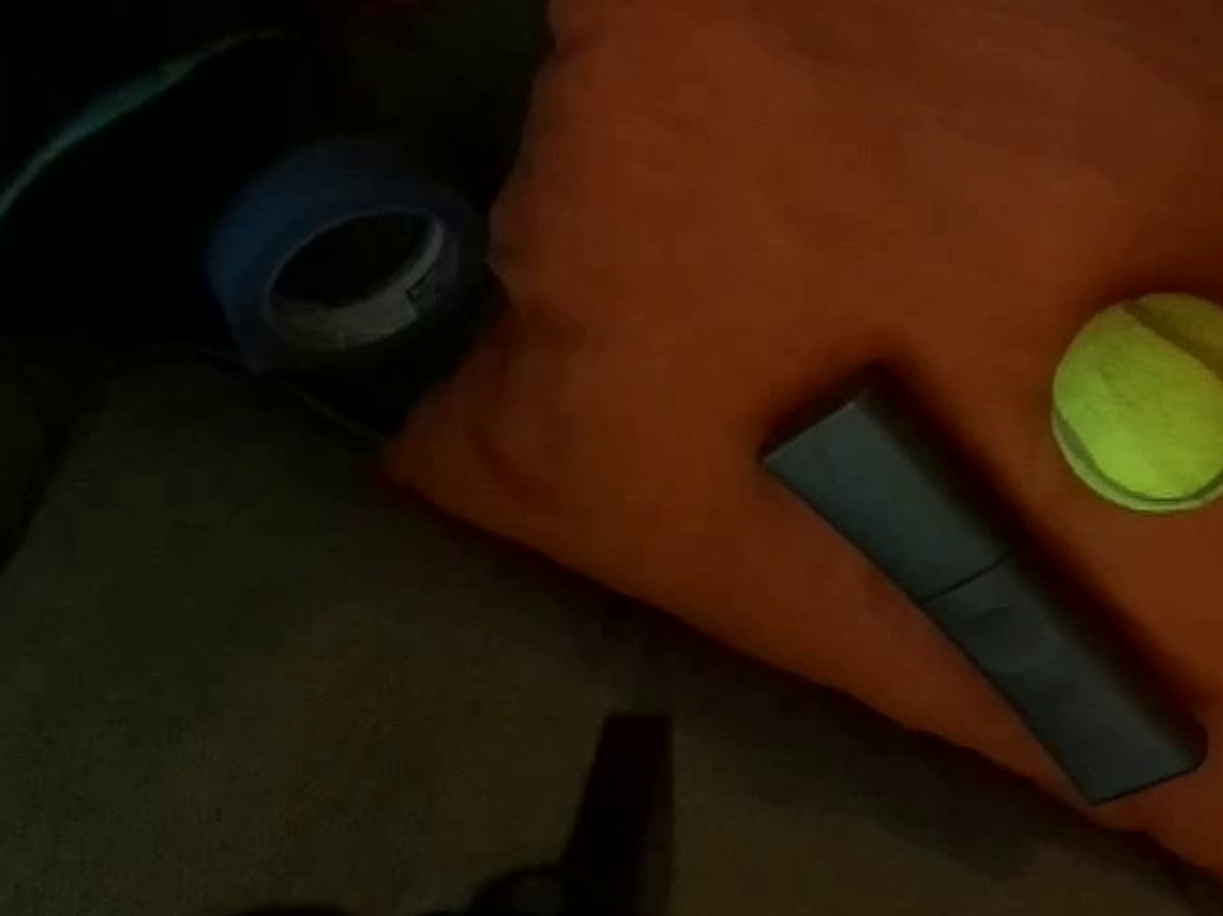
Prompt: Can I get the width of the blue tape roll located at (260, 262)? [centimeters] Just the number.
Response: 10.5

